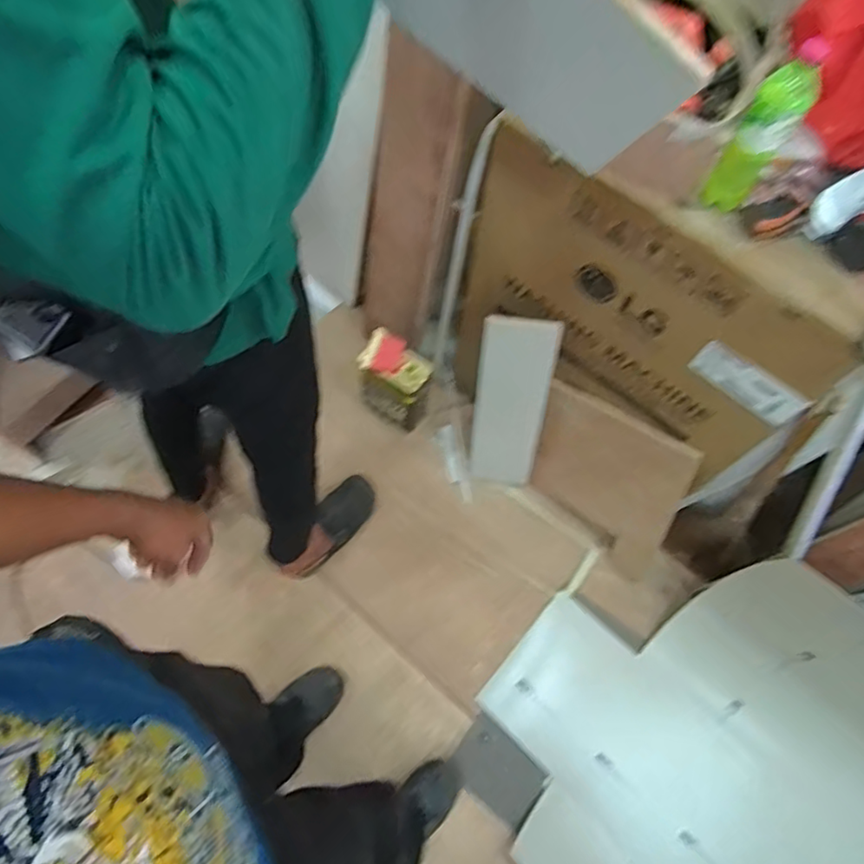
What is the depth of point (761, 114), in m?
0.75
